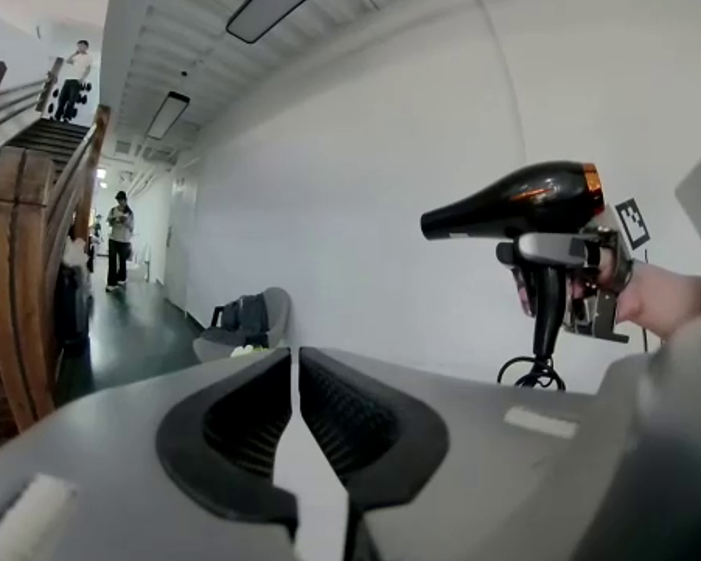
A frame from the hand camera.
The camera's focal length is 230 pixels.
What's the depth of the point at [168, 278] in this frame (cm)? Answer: Somewhere near 293.0 centimetres.
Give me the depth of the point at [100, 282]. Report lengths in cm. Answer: The point at [100, 282] sits about 269.2 centimetres away.
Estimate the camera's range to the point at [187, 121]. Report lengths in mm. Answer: I'd say 2157 millimetres.
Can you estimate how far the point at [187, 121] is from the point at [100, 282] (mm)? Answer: Straight line: 3194 millimetres.
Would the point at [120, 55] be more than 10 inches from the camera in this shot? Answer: yes
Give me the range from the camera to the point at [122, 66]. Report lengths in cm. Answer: The point at [122, 66] sits about 84.5 centimetres away.
